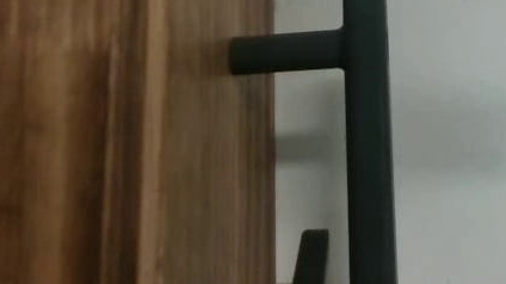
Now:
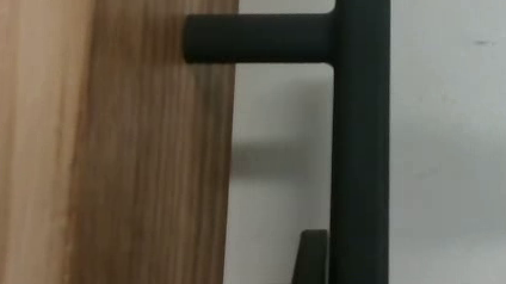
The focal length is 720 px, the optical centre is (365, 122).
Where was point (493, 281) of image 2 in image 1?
out of view
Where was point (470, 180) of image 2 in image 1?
out of view
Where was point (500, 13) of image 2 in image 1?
out of view
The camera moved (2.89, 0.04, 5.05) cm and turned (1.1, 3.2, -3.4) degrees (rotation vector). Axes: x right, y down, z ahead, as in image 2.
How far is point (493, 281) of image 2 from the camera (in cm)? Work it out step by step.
In image 1: out of view, so can't triangulate
Depth ≈ 23.9 cm
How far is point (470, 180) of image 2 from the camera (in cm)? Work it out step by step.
In image 1: out of view, so can't triangulate
Depth ≈ 24.7 cm
